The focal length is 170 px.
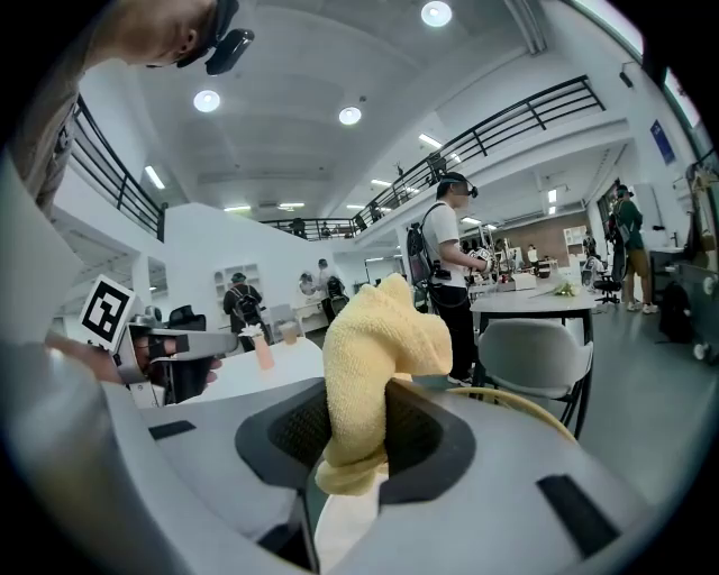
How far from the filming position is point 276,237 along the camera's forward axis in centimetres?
357.1

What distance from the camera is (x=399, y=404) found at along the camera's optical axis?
0.074m

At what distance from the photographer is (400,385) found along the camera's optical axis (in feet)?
0.266

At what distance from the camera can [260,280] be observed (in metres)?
3.233

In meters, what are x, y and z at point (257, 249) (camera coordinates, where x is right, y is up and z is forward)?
(-2.216, 0.828, 3.253)

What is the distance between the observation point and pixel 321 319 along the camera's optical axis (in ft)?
12.769

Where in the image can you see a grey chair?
[533,354]

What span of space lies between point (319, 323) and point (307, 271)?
1.315 meters

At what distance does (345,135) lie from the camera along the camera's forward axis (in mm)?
4002

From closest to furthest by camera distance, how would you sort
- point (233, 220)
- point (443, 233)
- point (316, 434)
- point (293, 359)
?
point (316, 434) → point (293, 359) → point (443, 233) → point (233, 220)

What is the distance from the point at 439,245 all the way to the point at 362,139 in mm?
5405

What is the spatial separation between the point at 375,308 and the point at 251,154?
626.8 centimetres

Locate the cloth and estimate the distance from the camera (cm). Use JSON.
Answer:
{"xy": [376, 349], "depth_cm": 8.6}

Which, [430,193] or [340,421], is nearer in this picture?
[340,421]

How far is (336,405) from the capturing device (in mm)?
80

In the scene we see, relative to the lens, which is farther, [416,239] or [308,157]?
[308,157]

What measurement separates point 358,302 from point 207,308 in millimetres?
3733

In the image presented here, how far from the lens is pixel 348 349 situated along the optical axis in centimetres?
8.5

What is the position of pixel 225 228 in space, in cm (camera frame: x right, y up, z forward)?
(-280.0, 123.7, 282.1)
